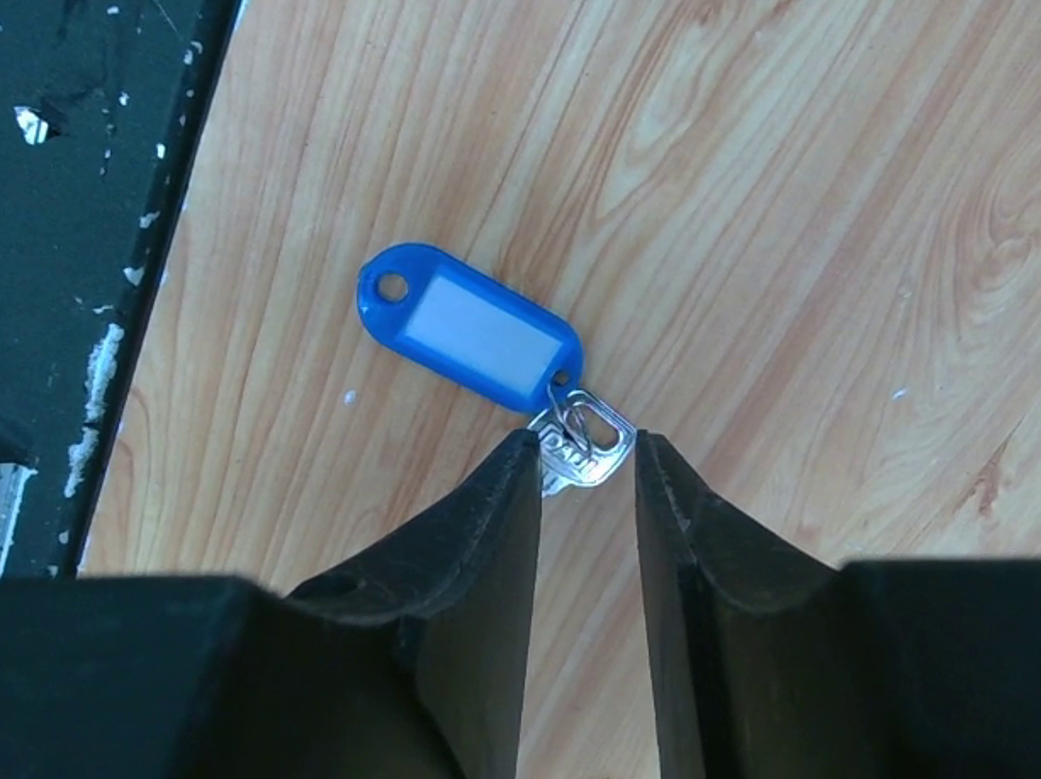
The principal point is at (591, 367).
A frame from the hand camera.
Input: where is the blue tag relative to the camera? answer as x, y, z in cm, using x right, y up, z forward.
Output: (-3.0, 1.1, 14.5)
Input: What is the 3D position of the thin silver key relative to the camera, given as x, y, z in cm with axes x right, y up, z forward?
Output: (-0.3, -2.2, 16.5)
